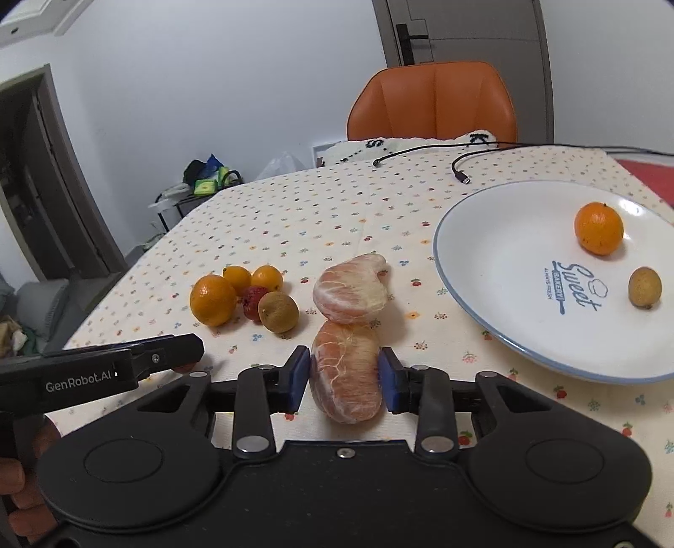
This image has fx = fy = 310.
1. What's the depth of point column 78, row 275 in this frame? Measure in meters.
2.450 m
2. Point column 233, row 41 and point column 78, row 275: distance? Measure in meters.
2.822 m
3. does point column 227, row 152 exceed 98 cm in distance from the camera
Yes
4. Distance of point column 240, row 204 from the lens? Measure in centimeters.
45.9 cm
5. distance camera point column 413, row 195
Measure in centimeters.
34.5 cm
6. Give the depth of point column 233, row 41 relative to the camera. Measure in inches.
51.7 in
